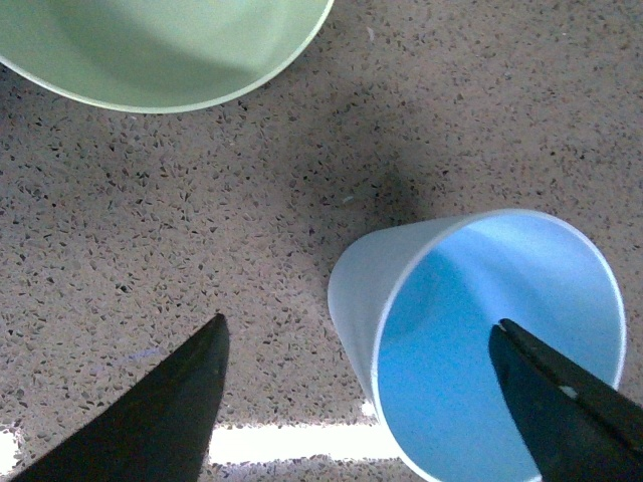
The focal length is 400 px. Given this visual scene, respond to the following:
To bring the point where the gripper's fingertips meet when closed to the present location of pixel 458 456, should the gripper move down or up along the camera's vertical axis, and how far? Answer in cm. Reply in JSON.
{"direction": "down", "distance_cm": 3.7}

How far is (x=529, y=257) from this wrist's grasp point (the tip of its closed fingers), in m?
0.067

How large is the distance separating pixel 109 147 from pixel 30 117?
0.090 feet

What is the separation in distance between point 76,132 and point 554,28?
8.83 inches

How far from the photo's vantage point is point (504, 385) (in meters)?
0.095

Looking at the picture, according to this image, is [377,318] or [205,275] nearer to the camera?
[377,318]

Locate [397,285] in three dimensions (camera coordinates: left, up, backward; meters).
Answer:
(-0.018, -0.009, -0.093)

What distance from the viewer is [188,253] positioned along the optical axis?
0.162 m

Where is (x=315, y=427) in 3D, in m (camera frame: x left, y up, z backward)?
(0.002, -0.081, -0.179)

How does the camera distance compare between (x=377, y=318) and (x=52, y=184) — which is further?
(x=52, y=184)

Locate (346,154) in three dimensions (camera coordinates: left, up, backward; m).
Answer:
(-0.011, 0.041, -0.176)

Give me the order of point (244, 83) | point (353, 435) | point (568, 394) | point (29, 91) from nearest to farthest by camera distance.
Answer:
point (568, 394) < point (244, 83) < point (29, 91) < point (353, 435)

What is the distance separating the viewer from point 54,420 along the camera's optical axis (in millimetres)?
152

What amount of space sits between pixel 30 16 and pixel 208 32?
2.26 inches

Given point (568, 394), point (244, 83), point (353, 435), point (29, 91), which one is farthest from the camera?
point (353, 435)

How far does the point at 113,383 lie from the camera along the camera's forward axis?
15.7 centimetres

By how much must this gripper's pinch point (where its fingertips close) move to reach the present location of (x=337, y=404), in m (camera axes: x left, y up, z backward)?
(0.002, -0.050, -0.079)

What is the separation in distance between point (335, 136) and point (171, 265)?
0.087 meters

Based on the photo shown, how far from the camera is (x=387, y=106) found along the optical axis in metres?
0.179

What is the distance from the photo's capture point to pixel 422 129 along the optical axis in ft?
0.604

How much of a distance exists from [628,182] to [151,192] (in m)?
0.238

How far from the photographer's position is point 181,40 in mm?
154

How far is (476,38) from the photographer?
189 millimetres

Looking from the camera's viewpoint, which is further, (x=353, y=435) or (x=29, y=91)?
(x=353, y=435)

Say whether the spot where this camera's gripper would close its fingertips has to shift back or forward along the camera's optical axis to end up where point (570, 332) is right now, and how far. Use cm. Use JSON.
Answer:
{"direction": "forward", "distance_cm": 2.0}

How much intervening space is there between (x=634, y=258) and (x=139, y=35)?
0.860 feet

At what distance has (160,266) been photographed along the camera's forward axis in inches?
6.26
